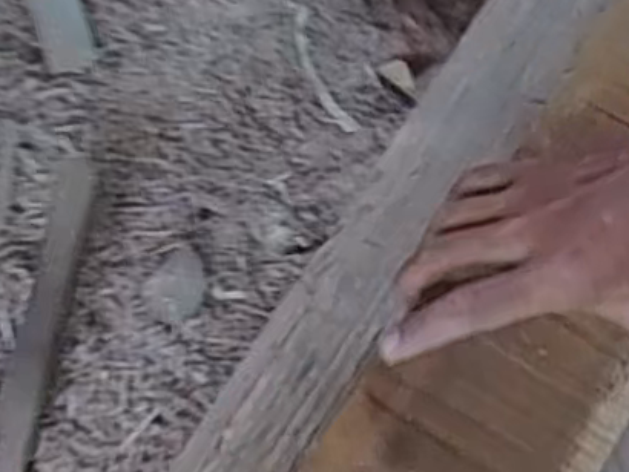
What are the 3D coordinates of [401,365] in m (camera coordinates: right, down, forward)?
(0.041, 0.062, 0.477)

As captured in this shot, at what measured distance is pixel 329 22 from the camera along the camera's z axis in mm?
805

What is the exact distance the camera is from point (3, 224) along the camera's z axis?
2.280ft

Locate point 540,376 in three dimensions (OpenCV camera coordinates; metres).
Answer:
(0.109, 0.068, 0.484)

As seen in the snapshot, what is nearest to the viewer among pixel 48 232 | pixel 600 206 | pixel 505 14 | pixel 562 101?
pixel 600 206

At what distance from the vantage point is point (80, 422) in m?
0.65

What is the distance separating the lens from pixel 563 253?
443 millimetres

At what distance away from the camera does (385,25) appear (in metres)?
0.86

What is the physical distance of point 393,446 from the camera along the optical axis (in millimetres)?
463

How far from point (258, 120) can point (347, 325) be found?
253 millimetres

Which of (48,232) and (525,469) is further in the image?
(48,232)

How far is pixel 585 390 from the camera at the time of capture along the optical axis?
0.48m

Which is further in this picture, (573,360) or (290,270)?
(290,270)

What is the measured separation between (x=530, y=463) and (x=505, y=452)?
0.01m

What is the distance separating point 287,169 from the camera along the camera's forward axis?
2.452 ft

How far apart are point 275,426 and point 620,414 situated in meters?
0.17

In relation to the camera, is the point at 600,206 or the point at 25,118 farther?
the point at 25,118

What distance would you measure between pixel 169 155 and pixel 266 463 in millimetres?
281

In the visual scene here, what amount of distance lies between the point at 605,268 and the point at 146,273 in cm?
34.6

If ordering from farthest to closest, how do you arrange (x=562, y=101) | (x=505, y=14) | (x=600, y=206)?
(x=505, y=14) → (x=562, y=101) → (x=600, y=206)

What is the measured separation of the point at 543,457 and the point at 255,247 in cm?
30.0

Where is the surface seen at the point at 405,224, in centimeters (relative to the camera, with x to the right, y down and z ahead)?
(5.2, -0.6, 57.3)

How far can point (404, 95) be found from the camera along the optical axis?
31.29 inches
